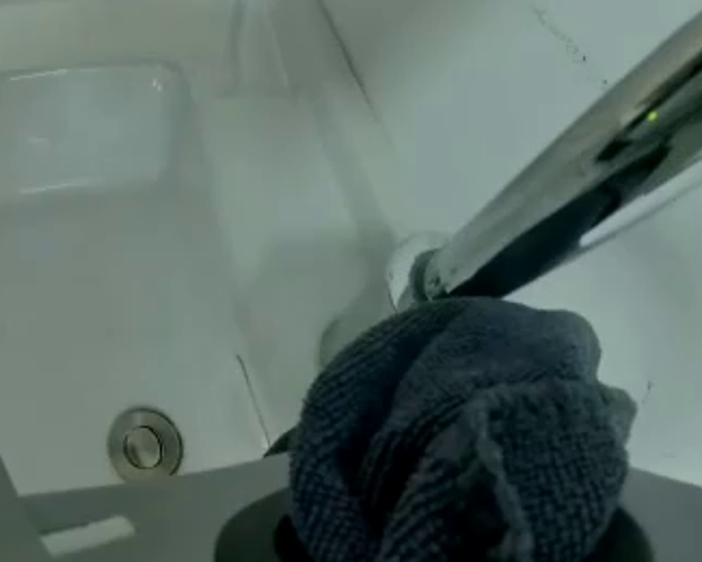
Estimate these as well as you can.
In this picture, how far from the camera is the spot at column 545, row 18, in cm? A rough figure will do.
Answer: 10 centimetres
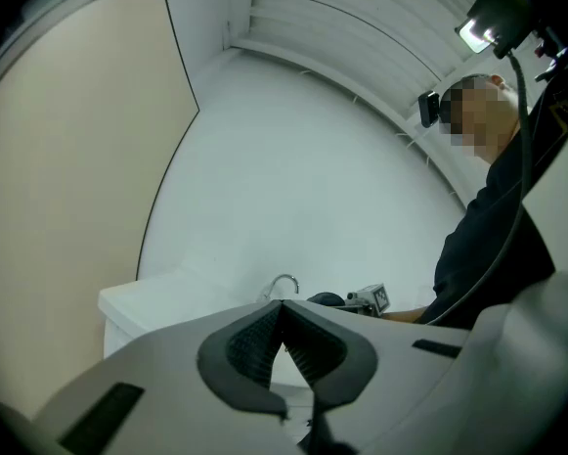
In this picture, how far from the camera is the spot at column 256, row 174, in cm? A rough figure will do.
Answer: 89 centimetres
